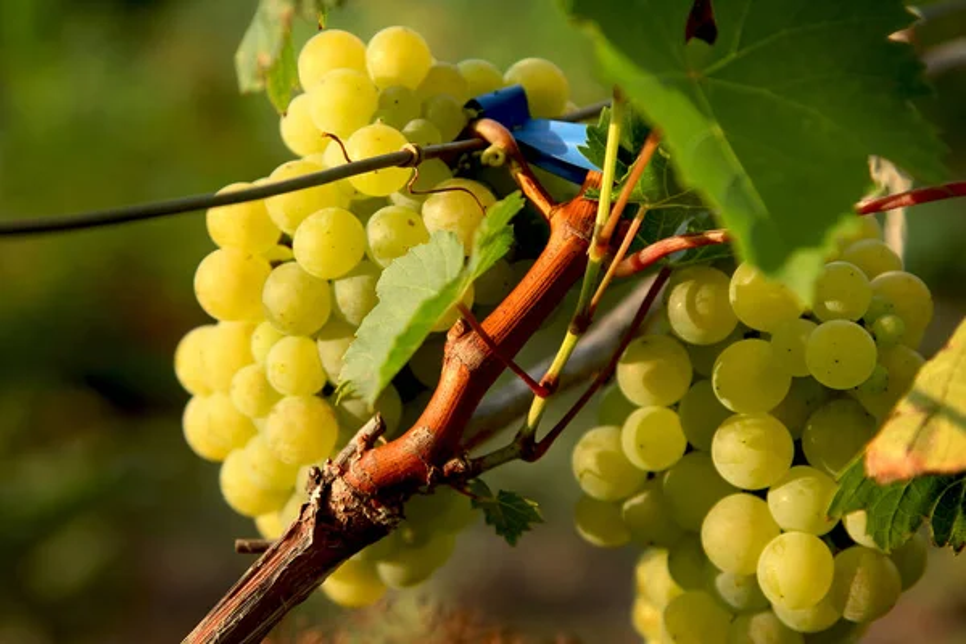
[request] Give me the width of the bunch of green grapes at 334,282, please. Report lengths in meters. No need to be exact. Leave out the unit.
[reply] 0.07
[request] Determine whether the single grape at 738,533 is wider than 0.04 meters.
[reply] no
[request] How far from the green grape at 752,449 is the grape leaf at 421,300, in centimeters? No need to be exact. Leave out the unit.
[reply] 9
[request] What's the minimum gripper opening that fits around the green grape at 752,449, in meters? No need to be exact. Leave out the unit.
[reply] 0.02
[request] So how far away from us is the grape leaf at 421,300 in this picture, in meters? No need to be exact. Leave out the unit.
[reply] 0.29
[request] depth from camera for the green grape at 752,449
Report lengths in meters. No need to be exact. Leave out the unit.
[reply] 0.34
